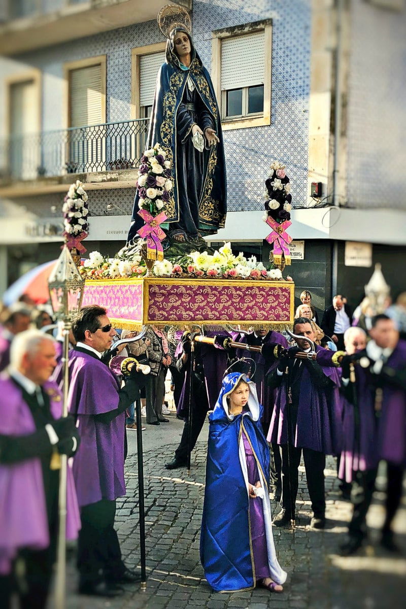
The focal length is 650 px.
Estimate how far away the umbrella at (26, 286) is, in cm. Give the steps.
Endpoints: (3, 303), (56, 260)
Actual size ≈ 32.7 cm
Apparent size = √((56 − 3)² + (303 − 260)²) = 68 px
Distance from the camera = focal length × actual size ÷ apparent size = 650 × 32.7 ÷ 68 = 312.6 cm
